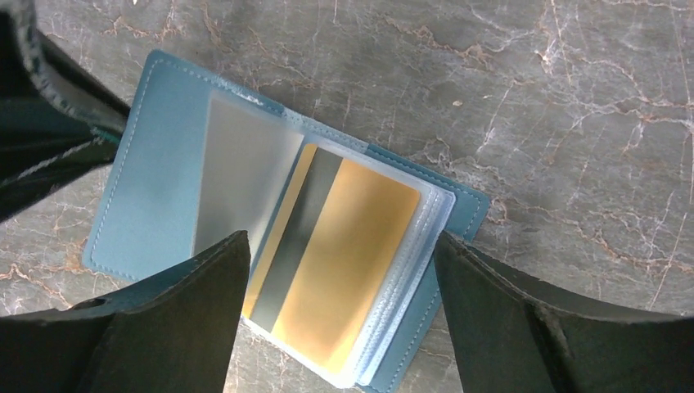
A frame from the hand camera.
### Would you be wrong to say the steel-blue card holder at x=141, y=241 is in neither the centre nor the right of the picture? Answer in JSON.
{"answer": "no"}

### Of the left or right border of the picture, which does the steel-blue card holder at x=141, y=241 sit nearer to? Answer in JSON.
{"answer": "left"}

